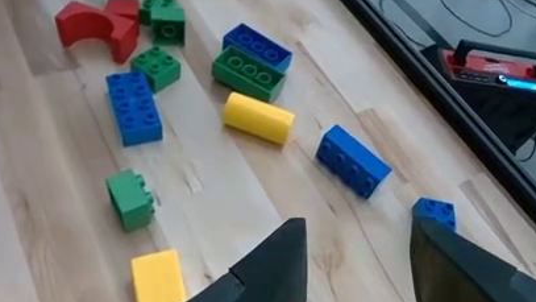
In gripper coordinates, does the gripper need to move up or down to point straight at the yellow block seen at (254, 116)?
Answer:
down
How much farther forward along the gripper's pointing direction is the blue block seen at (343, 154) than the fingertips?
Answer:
25.5 cm
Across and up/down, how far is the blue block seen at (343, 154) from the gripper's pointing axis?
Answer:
1.3 cm right, 6.7 cm down
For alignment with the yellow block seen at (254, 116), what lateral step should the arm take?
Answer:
6.4 cm left
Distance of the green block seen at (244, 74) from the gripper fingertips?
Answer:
32.8 cm
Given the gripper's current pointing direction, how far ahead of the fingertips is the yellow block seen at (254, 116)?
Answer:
27.1 cm
